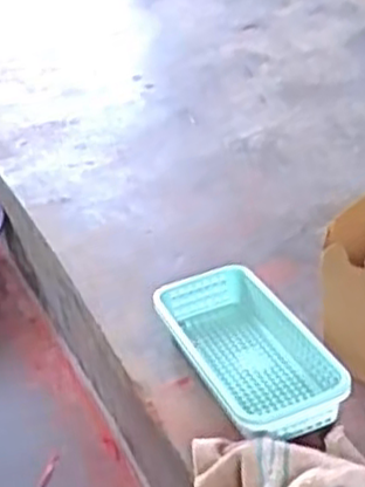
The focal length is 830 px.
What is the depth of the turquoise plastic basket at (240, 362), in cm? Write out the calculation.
Endpoints: (201, 273), (317, 431)
Physical span ~ 22.0 cm
Span in the image = sqrt((317 - 201)**2 + (431 - 273)**2) = 196 px
Distance from the camera = focal length * physical span / span in the image = 830 * 22.0 / 196 = 93.2 cm
